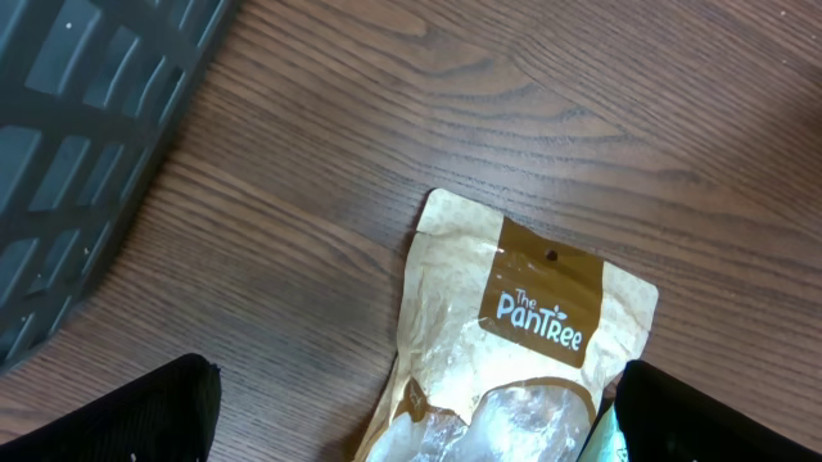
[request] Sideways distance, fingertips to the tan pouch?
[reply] Right 0.060 m.
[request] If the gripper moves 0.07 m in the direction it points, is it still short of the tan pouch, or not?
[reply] Yes.
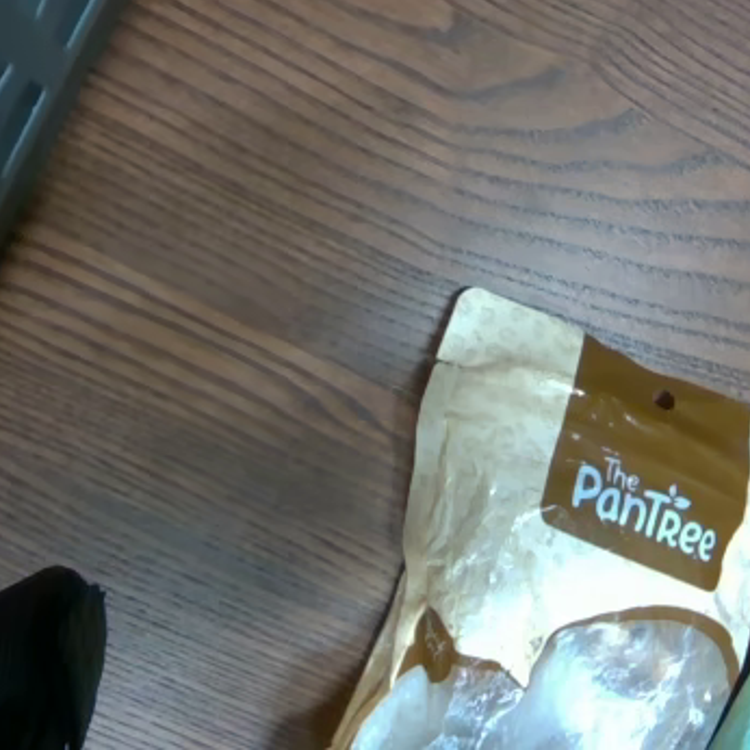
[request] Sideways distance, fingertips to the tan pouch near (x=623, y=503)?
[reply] Right 0.060 m.
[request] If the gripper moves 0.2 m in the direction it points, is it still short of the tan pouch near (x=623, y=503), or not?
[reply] No.
